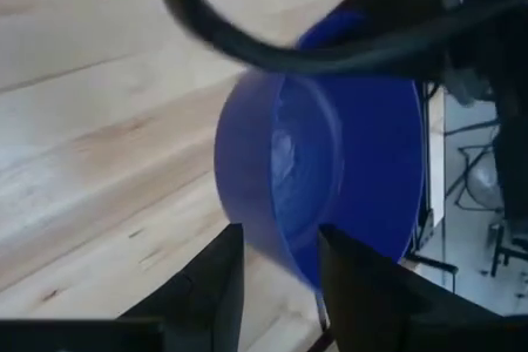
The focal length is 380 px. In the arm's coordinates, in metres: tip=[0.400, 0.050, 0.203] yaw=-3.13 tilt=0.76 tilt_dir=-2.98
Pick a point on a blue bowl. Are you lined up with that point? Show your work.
Blue bowl: pixel (318, 134)
Going straight down, the gripper lands at: (45, 138)
Error right in the picture ≈ 0.083 m
Error up in the picture ≈ 0.013 m
Picture right, in the arm's axes = (cos(yaw), sin(yaw)) = (cos(-3.13), sin(-3.13)) = (-1.000, -0.012)
Picture up, in the arm's axes = (-sin(yaw), cos(yaw)) = (0.012, -1.000)
Move = error right * picture right + error up * picture up = 0.083 * (-1.000, -0.012) + 0.013 * (0.012, -1.000) = (-0.083, -0.014) m
New position = tip + move = (0.400, 0.050) + (-0.083, -0.014) = (0.317, 0.036) m
Length of the move = sqrt((-0.083)^2 + (-0.014)^2) = 0.084 m
Lined up (within 0.02 m)? 0.084 >= 0.02, so no
